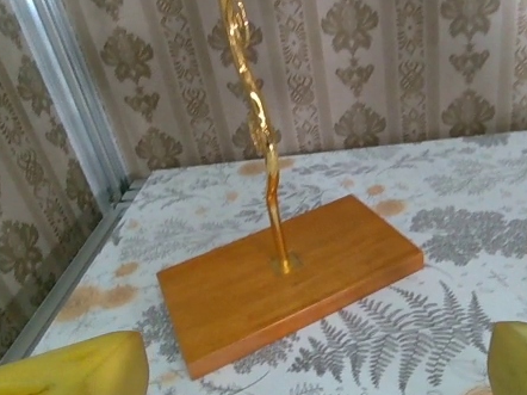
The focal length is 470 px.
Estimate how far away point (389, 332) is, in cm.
35.3
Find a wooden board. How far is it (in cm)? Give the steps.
Pixel: (230, 304)
Edge pixels: (173, 326), (400, 235)
Apparent size = √((400 − 173)² + (326 − 235)²) = 245 px
Actual size ≈ 21.0 cm
Distance = focal length × actual size ÷ apparent size = 470 × 21.0 ÷ 245 = 40.3 cm
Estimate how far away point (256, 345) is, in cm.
35.4
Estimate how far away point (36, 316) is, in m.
0.487
